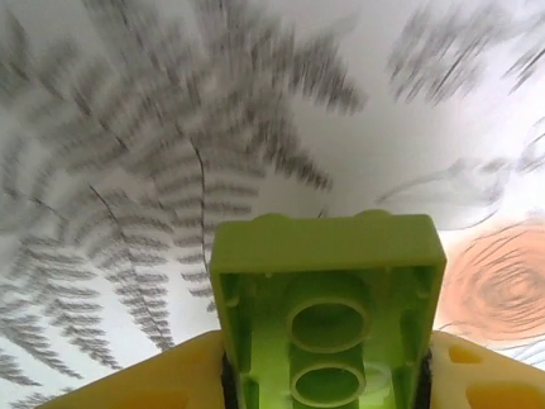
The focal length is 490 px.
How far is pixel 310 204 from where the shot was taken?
109mm

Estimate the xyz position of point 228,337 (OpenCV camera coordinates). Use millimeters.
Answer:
(-6, 20, 75)

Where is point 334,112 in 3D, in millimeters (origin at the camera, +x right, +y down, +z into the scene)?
(12, -18, 97)

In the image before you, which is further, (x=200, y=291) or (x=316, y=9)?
(x=200, y=291)

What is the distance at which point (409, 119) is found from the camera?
0.315 feet

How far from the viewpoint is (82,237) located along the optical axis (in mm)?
118

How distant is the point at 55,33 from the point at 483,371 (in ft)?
0.308

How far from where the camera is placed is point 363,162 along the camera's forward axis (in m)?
0.102

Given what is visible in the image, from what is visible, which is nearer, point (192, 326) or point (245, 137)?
point (245, 137)

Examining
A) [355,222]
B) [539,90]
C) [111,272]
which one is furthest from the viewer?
[111,272]

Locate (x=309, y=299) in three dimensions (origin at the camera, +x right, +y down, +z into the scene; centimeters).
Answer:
(0.5, 1.4, 7.1)

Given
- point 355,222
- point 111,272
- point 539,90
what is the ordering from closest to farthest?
1. point 355,222
2. point 539,90
3. point 111,272

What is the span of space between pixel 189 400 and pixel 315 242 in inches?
1.11

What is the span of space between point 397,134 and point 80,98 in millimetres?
64

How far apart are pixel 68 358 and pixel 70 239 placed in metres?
0.041

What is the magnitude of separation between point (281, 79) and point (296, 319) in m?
0.045

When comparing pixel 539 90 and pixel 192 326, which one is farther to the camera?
pixel 192 326

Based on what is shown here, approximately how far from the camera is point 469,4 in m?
0.083

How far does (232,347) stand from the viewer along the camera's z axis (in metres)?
0.076

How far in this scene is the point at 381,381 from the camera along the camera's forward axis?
0.085m

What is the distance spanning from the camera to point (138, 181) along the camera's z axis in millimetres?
109

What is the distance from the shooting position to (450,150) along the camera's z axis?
0.324ft

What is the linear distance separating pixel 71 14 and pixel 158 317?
7.5 cm
